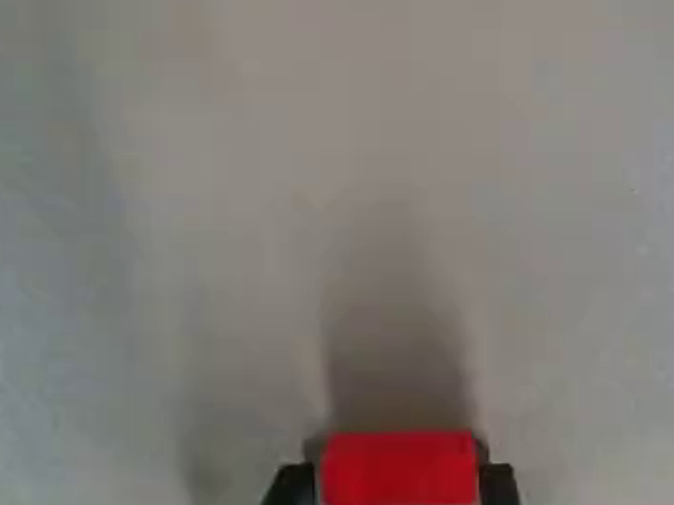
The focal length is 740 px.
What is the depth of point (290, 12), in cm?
14.3
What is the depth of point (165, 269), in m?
0.151
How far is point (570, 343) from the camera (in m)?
0.157
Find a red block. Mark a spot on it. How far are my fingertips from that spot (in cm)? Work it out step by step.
Where the fingertips would meet: pixel (403, 502), depth ≈ 15.6 cm
Red block: pixel (400, 468), depth ≈ 14.9 cm
Forward = object depth - fingertip depth = 14.9 - 15.6 = -0.7 cm
Right of the fingertips ≈ 0.0 cm
Down from the fingertips ≈ -0.9 cm
Distance = sqrt(forward^2 + right^2 + down^2) = sqrt((-0.7)^2 + 0.0^2 + (-0.9)^2) = 1.1 cm
